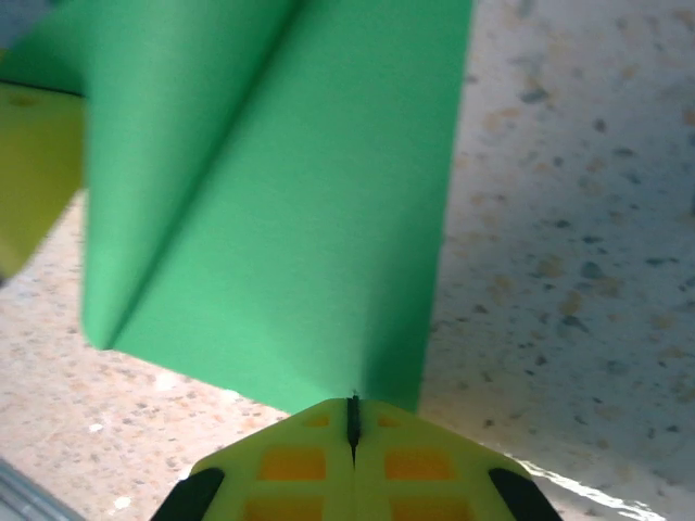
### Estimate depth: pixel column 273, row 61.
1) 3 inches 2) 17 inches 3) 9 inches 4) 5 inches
1) 3 inches

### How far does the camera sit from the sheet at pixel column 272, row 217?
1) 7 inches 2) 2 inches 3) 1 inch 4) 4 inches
4) 4 inches

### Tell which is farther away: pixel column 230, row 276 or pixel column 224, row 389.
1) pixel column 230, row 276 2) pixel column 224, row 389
2) pixel column 224, row 389

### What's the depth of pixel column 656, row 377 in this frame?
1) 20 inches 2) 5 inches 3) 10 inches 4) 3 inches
4) 3 inches

